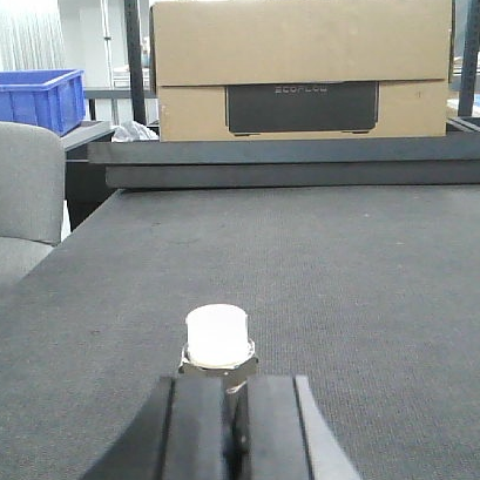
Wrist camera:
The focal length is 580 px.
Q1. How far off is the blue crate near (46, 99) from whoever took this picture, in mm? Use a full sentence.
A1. From the viewpoint of this photo, the blue crate near (46, 99) is 1525 millimetres away.

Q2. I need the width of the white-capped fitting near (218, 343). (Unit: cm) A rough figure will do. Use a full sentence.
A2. The white-capped fitting near (218, 343) measures 3 centimetres across.

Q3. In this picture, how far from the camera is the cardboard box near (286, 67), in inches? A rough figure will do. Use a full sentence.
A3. From the viewpoint of this photo, the cardboard box near (286, 67) is 36 inches away.

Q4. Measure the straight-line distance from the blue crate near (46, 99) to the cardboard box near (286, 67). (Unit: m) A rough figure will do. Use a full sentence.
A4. The distance separating the blue crate near (46, 99) and the cardboard box near (286, 67) is roughly 0.83 metres.

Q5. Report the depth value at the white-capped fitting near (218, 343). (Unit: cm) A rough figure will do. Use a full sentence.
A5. The white-capped fitting near (218, 343) sits 29 centimetres from the camera.

